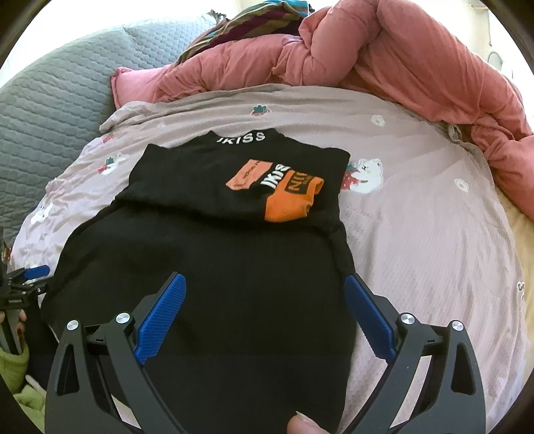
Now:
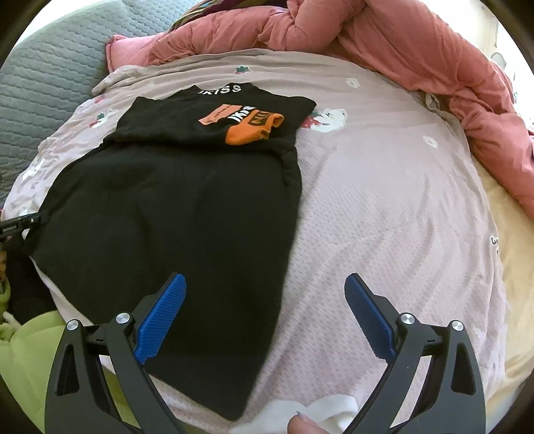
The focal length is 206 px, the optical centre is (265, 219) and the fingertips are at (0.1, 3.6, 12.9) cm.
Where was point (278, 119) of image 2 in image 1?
[319, 185]
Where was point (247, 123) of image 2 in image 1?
[284, 190]
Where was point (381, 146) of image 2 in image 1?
[421, 205]
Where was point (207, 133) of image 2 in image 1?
[240, 204]
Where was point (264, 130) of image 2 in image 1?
[308, 204]
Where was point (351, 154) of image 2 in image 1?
[396, 221]
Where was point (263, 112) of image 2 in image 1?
[300, 174]
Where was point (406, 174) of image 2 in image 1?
[446, 235]
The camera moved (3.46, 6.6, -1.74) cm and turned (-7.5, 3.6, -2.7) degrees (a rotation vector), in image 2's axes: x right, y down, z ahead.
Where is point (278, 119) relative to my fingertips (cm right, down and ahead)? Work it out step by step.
Match in image 1: (319, 185)
Lens distortion: too large to triangulate
Depth ≈ 26.0 cm
Right of the camera ≈ 1.8 cm
Down from the camera ≈ -13.8 cm
Offset = (right, down, depth) - fingertips = (1.8, -13.8, 26.0) - (0.1, 3.6, 12.9) = (1.7, -17.4, 13.1) cm
Between the fingers? no
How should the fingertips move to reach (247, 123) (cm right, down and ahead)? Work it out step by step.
Match in image 1: (284, 190)
Lens distortion: too large to triangulate
Depth ≈ 25.5 cm
Right of the camera ≈ -2.4 cm
Down from the camera ≈ -13.0 cm
Offset = (right, down, depth) - fingertips = (-2.4, -13.0, 25.5) - (0.1, 3.6, 12.9) = (-2.5, -16.6, 12.6) cm
Between the fingers? no
